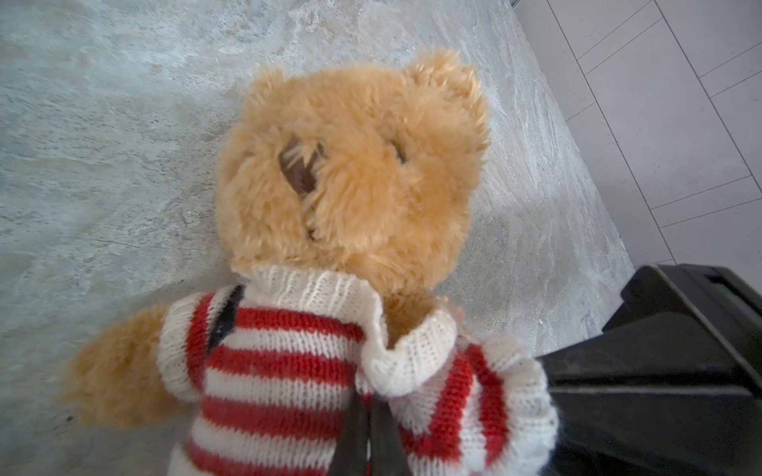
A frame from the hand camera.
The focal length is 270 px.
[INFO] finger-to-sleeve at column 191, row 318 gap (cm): 7.6
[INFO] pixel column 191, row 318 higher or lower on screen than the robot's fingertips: higher
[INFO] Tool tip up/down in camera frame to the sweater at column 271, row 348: up
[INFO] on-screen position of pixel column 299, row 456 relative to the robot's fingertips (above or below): below
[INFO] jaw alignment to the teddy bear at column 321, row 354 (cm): left 1.4, then up 2.3
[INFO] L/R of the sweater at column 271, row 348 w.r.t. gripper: left
